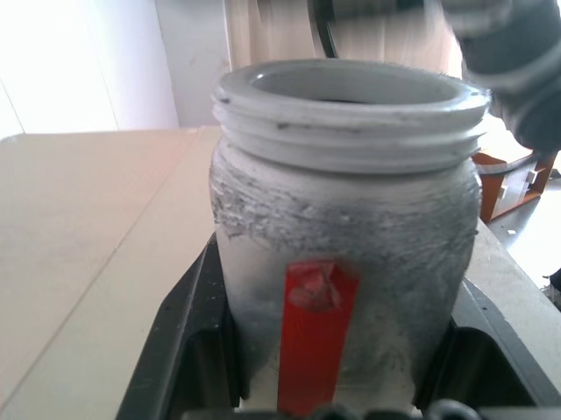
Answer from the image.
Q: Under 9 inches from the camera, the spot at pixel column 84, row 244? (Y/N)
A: N
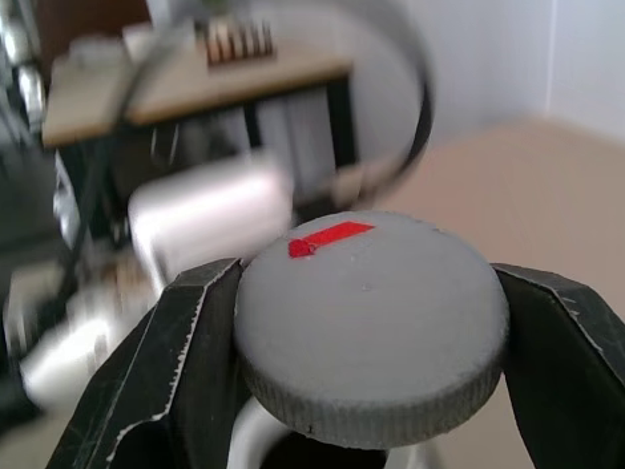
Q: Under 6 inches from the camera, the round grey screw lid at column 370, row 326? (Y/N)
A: Y
